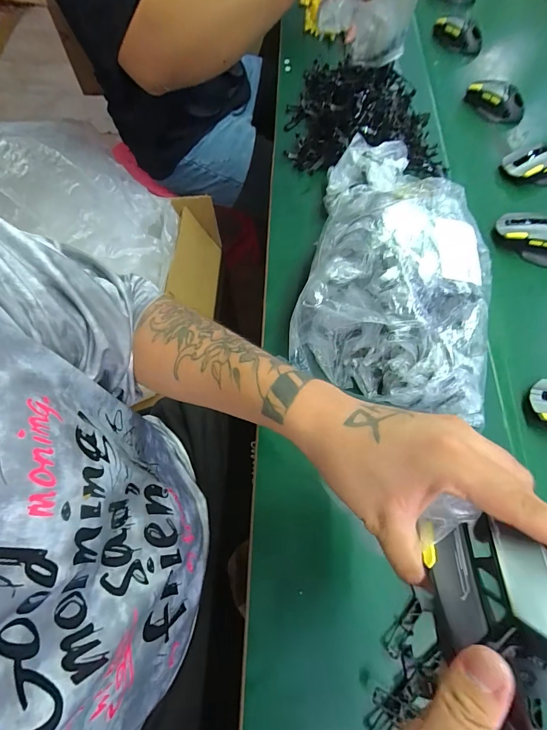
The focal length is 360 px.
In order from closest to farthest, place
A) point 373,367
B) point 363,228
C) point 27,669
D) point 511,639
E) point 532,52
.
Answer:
point 511,639
point 27,669
point 363,228
point 373,367
point 532,52

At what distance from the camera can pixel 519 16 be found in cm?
102.4

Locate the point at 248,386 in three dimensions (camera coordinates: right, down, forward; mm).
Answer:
(-19, 16, 272)

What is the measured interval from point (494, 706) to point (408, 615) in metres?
0.219

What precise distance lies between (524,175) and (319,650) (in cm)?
70.5

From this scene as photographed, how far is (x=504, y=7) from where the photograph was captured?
101.6cm

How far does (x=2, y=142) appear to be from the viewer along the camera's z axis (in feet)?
1.604

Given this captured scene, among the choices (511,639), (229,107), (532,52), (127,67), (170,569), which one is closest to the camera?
(511,639)

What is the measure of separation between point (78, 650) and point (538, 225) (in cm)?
68.7

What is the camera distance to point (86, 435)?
0.260 meters

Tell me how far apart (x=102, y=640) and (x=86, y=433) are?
14.2 centimetres

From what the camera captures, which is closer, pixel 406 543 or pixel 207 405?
pixel 406 543

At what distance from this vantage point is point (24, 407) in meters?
0.209

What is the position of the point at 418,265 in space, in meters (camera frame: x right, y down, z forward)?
(0.145, -0.100, 0.360)

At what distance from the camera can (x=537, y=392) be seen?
1.415 feet

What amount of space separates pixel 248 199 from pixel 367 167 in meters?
0.612

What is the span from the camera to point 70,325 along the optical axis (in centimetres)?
26.0

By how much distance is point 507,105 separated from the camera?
0.612 metres

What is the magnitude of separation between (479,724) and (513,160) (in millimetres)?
701

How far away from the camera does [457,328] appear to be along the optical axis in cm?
36.8

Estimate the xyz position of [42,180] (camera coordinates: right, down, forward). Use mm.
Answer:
(-340, -272, 529)

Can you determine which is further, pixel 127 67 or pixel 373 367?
pixel 127 67
